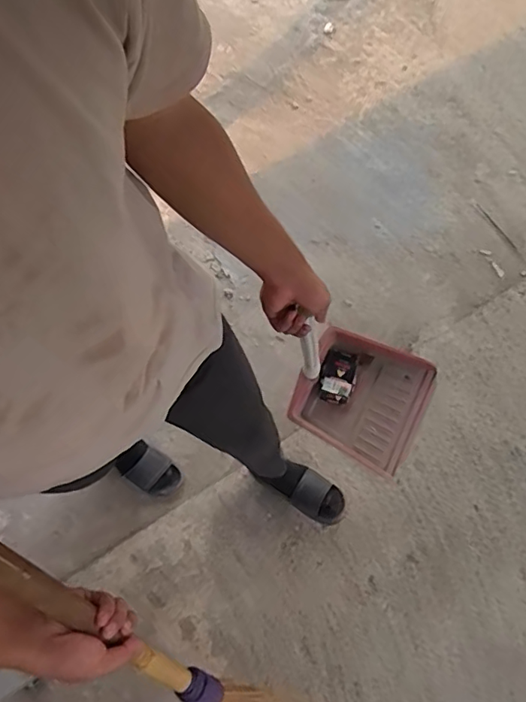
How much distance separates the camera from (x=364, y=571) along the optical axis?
1354 millimetres

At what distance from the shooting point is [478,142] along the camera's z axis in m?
1.744

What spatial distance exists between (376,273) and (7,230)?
1462mm

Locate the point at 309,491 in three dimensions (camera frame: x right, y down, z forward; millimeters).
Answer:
(115, 350, 1328)

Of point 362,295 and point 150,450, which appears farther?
point 362,295

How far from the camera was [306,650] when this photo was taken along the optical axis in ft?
4.244

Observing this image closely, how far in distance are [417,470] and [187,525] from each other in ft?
2.045

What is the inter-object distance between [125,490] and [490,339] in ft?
3.628

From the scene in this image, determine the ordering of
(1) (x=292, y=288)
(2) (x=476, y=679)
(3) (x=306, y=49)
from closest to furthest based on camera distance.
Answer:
(1) (x=292, y=288) → (2) (x=476, y=679) → (3) (x=306, y=49)

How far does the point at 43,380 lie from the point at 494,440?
1.360 metres

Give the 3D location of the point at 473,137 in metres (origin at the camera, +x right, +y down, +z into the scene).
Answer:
(0.691, -0.698, 1.752)

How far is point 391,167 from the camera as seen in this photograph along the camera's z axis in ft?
5.693

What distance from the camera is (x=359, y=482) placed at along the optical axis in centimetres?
141.8

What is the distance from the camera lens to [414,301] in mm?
1594

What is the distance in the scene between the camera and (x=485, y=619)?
1.317 metres

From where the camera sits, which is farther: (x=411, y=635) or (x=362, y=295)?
(x=362, y=295)

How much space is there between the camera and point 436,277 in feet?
5.301

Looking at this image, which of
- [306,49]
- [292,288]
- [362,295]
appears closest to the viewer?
[292,288]

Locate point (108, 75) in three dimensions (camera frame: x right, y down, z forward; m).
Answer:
(-0.073, -0.130, 0.253)

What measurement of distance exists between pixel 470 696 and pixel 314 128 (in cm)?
167.8

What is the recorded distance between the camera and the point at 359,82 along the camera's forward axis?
1.830 m

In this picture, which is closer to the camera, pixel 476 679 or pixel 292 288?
pixel 292 288

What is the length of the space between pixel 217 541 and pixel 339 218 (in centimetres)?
101.8
